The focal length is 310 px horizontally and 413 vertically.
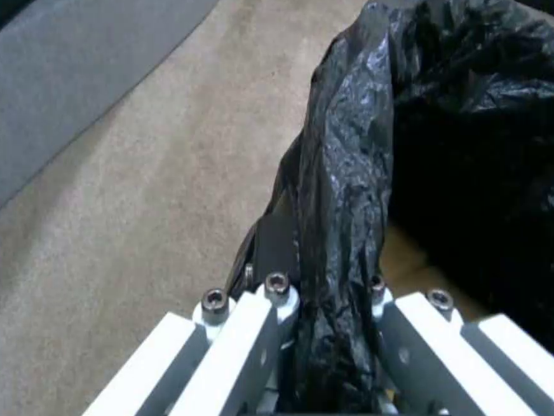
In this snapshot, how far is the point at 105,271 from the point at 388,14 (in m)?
0.47

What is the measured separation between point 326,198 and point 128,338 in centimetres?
42.0

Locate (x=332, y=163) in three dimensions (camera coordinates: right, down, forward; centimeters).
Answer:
(1.9, -1.1, 10.4)

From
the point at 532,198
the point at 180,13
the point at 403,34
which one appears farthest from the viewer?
the point at 180,13

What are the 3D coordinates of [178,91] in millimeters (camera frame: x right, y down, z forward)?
(-209, -185, 662)

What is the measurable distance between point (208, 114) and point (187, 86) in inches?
3.06

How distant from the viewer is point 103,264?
1.538 feet

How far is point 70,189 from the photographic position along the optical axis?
515 millimetres

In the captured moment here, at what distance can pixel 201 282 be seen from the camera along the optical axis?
48.4 centimetres

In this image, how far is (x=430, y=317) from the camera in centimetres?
8.2

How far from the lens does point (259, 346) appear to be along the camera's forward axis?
7.9 cm

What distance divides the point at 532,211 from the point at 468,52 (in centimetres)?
9.0

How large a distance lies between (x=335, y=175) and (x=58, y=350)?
458mm

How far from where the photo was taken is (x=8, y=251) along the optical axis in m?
0.45

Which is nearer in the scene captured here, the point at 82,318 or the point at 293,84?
the point at 82,318

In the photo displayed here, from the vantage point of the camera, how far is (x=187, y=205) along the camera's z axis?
54.2cm

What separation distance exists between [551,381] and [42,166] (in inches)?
25.12

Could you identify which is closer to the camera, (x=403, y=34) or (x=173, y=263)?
(x=403, y=34)

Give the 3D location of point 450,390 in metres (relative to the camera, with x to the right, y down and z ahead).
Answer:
(0.038, 0.030, 0.067)

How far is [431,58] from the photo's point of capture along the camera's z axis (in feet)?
0.54

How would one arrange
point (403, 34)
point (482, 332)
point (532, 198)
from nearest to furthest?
1. point (482, 332)
2. point (403, 34)
3. point (532, 198)

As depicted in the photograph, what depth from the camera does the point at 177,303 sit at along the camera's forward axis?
0.46 meters

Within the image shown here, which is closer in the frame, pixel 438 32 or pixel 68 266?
pixel 438 32
